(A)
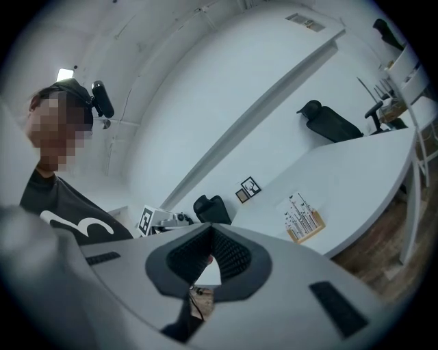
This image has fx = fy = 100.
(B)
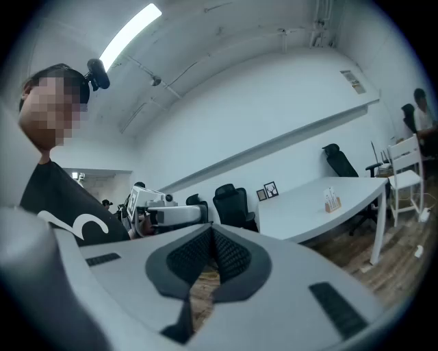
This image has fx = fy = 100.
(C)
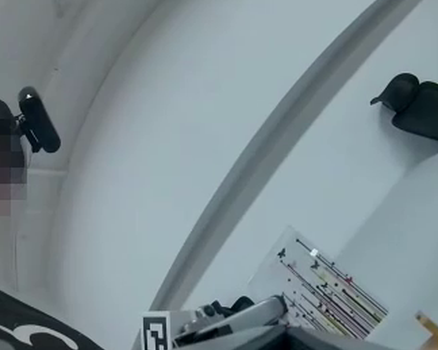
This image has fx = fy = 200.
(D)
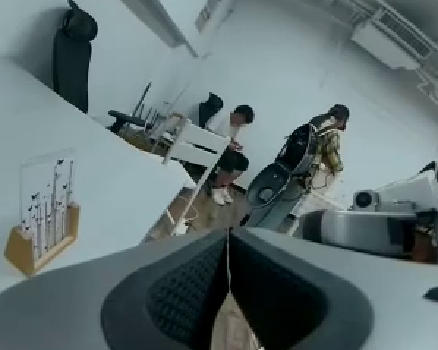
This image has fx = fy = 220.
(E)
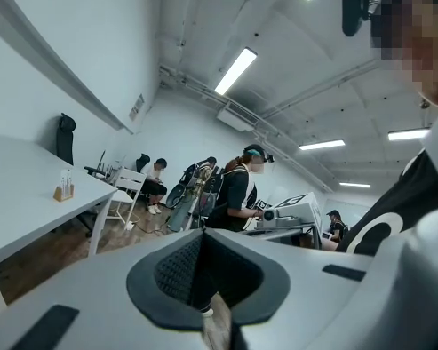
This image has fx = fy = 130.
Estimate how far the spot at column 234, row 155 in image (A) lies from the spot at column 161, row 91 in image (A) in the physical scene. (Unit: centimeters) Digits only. 155.8
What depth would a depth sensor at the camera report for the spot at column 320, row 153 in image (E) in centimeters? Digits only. 386.8
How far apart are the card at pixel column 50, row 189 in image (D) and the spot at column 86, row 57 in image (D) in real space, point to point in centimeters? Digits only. 115.4
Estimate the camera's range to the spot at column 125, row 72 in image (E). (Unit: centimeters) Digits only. 122.1
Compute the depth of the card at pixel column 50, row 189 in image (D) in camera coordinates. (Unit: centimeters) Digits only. 21.6
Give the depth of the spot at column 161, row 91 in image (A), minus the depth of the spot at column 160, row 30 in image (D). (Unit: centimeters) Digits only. -31.4
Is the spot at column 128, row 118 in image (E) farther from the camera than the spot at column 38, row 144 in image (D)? yes
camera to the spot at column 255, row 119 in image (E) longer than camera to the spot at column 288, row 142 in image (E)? no
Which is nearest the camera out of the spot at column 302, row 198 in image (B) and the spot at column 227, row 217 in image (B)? spot at column 302, row 198 in image (B)
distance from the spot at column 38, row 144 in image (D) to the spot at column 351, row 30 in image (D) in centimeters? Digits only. 340.8
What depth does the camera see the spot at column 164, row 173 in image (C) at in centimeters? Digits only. 126.8
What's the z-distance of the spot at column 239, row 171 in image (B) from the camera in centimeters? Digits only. 142.9
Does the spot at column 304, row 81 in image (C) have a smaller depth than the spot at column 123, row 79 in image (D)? yes
